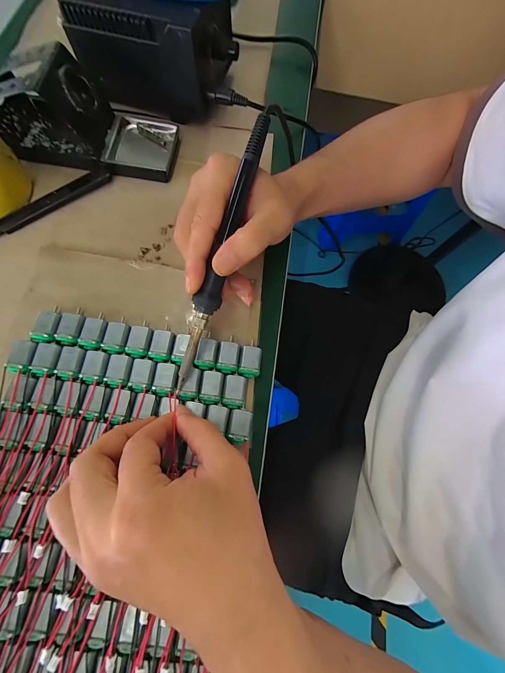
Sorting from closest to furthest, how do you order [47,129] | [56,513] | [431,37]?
[56,513]
[47,129]
[431,37]

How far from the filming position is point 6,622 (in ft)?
0.575

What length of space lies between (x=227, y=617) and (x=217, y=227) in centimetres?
22.3

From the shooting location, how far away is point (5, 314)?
0.247 metres

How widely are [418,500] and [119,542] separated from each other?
281 mm

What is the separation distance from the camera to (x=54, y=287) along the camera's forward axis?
0.257 meters

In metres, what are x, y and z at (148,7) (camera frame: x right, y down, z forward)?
(-0.100, -0.317, 0.267)

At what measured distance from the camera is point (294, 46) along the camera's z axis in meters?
0.376

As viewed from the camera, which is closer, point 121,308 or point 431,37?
point 121,308

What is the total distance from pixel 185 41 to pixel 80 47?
120 millimetres

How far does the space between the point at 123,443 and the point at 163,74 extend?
1.182ft

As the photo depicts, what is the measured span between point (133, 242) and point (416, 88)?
3.037 ft

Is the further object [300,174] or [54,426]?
[300,174]

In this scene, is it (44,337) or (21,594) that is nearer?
(21,594)

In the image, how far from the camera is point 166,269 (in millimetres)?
273

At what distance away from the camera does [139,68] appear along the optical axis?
0.949 ft

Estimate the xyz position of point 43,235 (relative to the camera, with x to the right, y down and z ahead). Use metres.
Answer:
(-0.203, -0.098, 0.269)

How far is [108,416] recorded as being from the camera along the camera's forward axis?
218mm

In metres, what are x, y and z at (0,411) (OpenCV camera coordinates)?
(-0.193, 0.057, 0.212)

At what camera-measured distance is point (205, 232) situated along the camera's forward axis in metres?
0.199

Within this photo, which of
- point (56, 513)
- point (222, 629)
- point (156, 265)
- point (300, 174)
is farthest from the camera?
point (156, 265)

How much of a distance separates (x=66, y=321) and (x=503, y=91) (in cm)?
43.2

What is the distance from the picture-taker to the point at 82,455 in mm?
166
